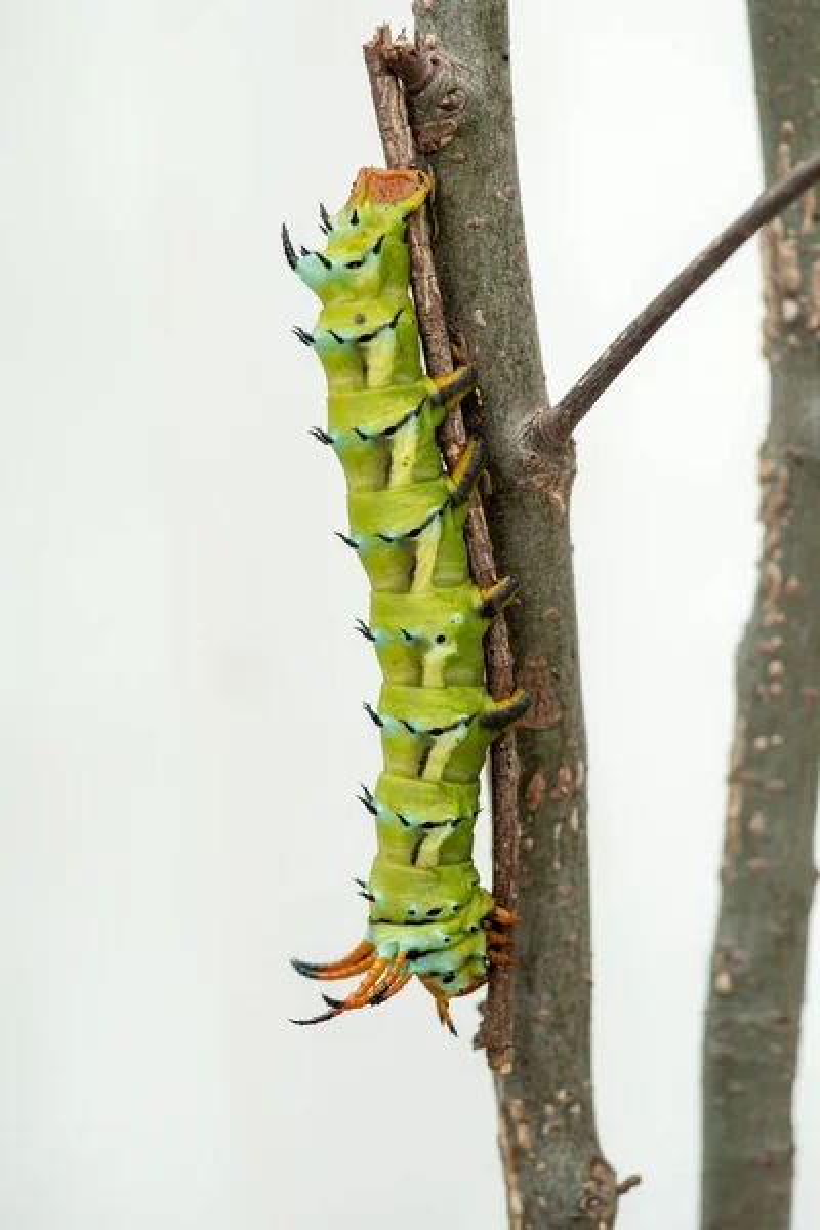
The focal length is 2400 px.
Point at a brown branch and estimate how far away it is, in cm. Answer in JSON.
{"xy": [472, 534], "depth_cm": 35.5}
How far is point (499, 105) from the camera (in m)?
0.35
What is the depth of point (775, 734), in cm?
41.3
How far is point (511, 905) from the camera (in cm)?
37.2
